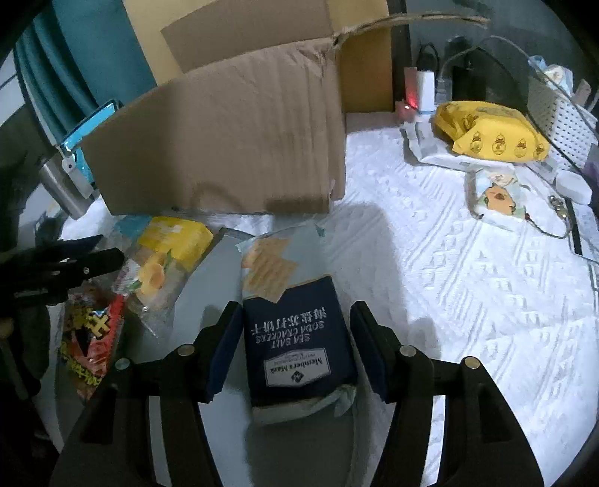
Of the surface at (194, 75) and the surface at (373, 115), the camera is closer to the surface at (194, 75).
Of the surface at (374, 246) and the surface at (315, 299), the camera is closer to the surface at (315, 299).
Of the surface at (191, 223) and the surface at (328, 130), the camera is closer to the surface at (328, 130).
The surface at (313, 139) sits 127mm from the camera.
